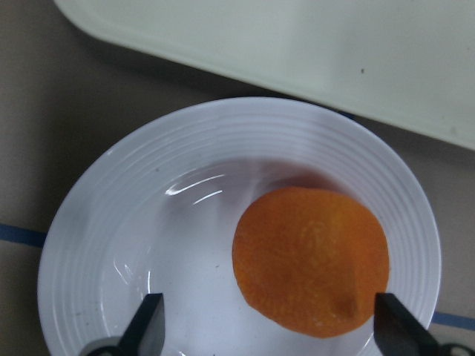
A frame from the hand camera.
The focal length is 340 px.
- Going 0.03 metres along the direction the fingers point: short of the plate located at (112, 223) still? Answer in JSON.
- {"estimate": false}
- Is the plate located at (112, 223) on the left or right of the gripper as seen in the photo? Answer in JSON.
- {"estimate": "left"}
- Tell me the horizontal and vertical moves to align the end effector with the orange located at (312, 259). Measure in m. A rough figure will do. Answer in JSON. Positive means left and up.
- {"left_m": -0.02, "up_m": 0.02}
